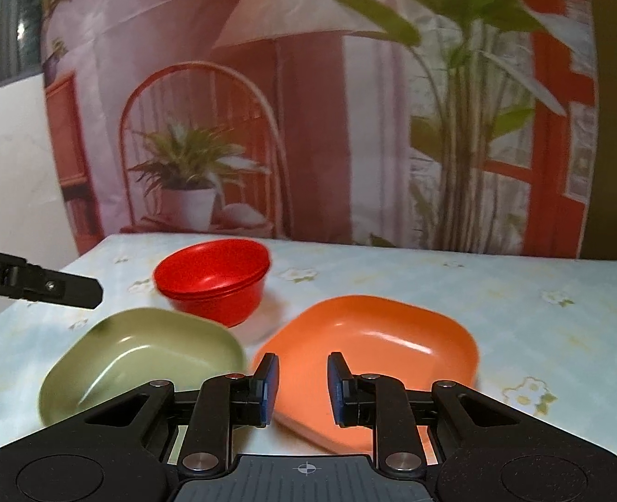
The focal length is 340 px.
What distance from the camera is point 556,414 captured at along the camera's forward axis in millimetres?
182

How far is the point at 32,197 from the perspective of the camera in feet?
2.68

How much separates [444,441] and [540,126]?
1.627ft

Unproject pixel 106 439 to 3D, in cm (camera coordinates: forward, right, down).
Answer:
(5.3, -4.1, 3.7)

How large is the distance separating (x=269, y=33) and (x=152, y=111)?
0.29 m

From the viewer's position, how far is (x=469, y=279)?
1.211ft

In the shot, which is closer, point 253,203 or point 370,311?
point 370,311

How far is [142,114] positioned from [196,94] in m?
0.15

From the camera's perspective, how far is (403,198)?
51.8cm

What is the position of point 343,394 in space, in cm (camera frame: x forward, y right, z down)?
(9.3, 1.0, 4.1)

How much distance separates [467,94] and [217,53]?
0.41 meters

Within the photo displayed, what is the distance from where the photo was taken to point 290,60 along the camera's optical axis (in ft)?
1.59

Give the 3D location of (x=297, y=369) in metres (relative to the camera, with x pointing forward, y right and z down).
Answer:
(0.255, -0.009, 0.091)

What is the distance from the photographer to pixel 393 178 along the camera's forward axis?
0.51 metres

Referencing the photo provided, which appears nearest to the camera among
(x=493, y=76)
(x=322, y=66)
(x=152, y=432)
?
(x=152, y=432)

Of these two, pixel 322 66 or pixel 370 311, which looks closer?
pixel 370 311

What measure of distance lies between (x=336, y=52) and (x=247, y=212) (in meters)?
0.32

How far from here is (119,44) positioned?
0.56m

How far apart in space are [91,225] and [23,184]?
324mm

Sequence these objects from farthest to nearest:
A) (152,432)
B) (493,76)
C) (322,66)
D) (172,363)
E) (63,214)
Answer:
(63,214), (322,66), (493,76), (172,363), (152,432)

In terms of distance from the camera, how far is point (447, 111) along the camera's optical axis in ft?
1.44

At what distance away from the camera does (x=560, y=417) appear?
0.18m

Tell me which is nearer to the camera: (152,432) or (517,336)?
(152,432)
